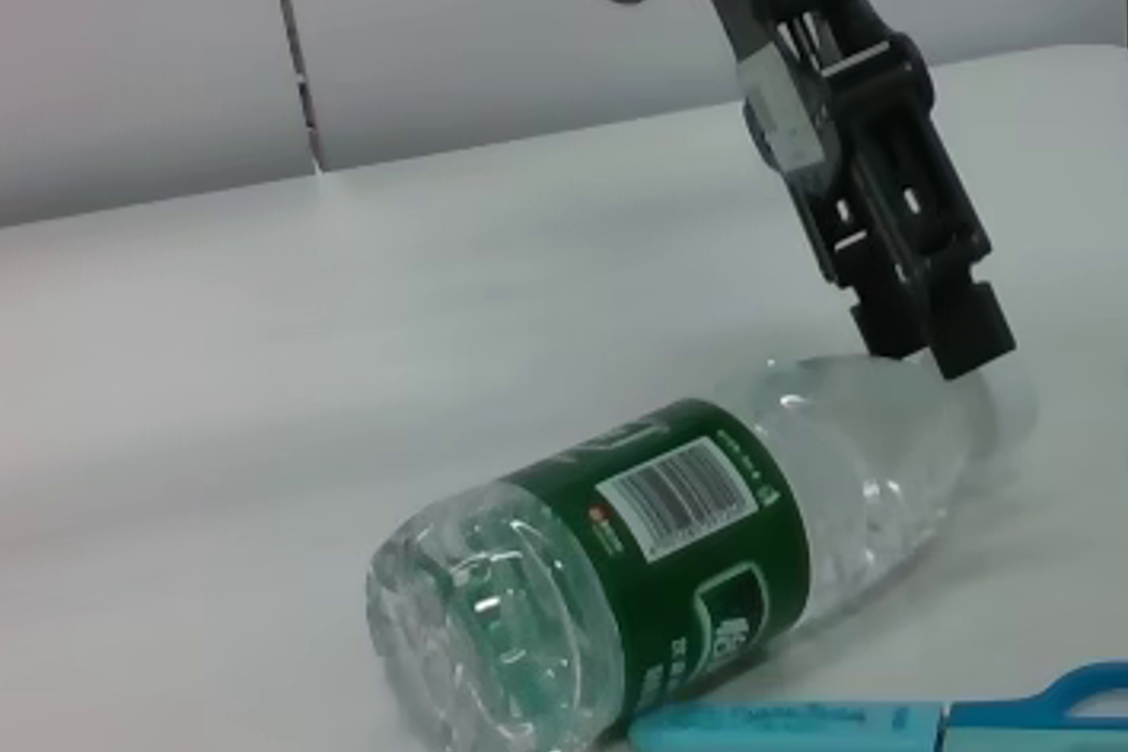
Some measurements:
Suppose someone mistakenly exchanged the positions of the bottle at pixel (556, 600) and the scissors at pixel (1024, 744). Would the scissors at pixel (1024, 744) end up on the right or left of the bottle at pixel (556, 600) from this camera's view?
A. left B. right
A
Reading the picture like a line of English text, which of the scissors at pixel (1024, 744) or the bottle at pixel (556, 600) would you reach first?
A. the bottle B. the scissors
A
